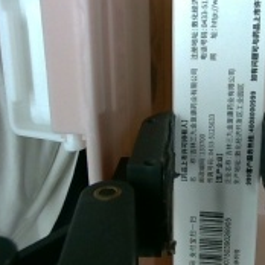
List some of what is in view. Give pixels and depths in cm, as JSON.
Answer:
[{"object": "white latch", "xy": [29, 60], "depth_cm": 10.1}, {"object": "white carton", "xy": [220, 51], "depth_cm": 7.8}]

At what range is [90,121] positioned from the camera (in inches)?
3.05

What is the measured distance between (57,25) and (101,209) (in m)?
0.040

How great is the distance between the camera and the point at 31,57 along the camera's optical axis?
3.95 inches

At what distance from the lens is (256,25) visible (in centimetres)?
7.5

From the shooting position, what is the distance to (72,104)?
78 mm

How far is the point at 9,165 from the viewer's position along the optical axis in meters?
0.244

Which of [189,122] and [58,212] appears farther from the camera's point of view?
[58,212]

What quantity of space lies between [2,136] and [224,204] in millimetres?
179

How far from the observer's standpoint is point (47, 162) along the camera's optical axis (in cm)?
26.9

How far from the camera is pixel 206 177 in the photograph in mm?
88

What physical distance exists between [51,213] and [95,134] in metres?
0.233

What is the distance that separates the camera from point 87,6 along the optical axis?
71 mm

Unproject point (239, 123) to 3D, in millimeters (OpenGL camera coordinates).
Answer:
(28, 2, -82)

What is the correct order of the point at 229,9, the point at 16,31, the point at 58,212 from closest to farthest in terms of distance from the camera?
1. the point at 229,9
2. the point at 16,31
3. the point at 58,212

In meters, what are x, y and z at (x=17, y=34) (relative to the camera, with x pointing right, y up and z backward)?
(-0.032, 0.028, -0.100)

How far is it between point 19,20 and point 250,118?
0.230 feet
